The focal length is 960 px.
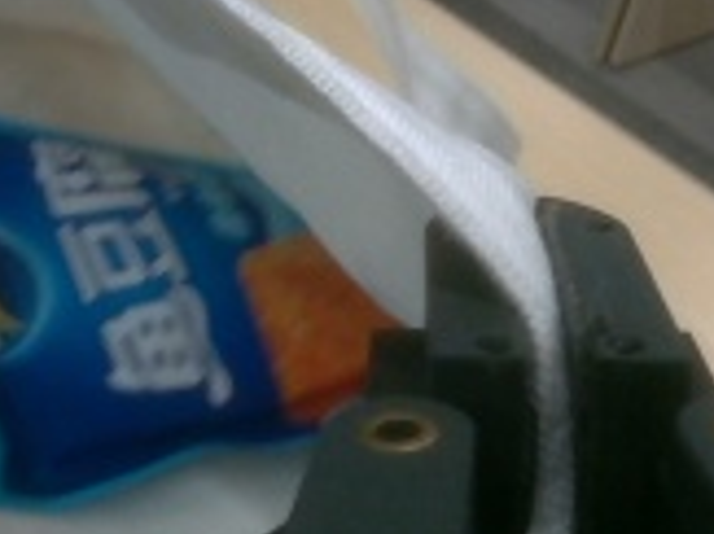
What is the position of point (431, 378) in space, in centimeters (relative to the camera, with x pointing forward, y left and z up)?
(8.1, -0.6, -0.9)

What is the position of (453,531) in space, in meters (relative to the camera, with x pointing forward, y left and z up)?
(0.063, -0.006, -0.017)

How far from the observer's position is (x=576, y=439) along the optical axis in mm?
83

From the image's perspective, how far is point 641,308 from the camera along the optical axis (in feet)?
0.277

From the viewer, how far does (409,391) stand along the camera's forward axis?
3.31 inches

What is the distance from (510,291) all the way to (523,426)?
0.014 meters

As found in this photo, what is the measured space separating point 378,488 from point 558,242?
0.041 m

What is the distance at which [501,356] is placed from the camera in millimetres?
80

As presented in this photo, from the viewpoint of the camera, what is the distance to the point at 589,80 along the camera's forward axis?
6.497 ft

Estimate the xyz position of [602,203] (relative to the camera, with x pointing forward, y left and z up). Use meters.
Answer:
(0.550, -0.145, 0.037)

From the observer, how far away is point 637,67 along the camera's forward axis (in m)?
2.060

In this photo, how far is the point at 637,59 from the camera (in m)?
2.078

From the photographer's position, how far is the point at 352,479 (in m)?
0.068

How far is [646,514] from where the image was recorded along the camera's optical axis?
7.9 centimetres
